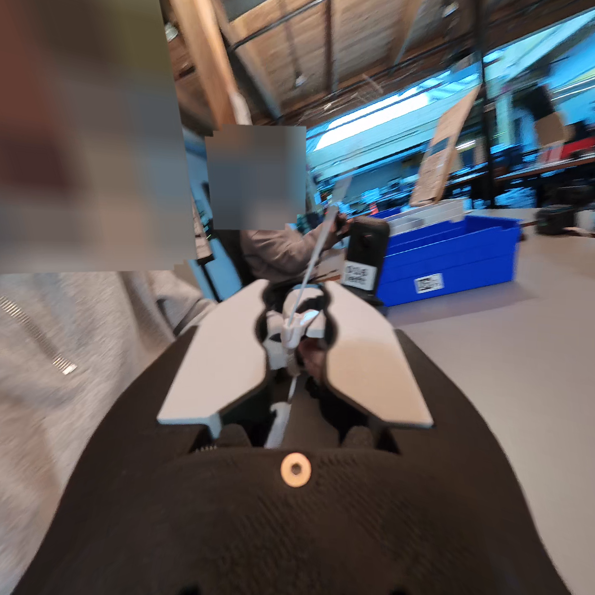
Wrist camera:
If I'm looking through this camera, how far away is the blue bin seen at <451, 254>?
Approx. 42.5 cm
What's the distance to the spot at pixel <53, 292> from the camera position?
Approx. 25.6 cm
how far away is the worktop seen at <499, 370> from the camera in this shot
Approx. 26.2 cm
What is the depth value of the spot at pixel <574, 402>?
Approx. 20.6 cm
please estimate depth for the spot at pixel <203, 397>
Approx. 6.9 cm
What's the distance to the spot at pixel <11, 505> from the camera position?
Approx. 16.4 cm
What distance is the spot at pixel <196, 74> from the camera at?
Approx. 370.7 cm
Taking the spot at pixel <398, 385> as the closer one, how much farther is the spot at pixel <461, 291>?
Approx. 38.2 cm
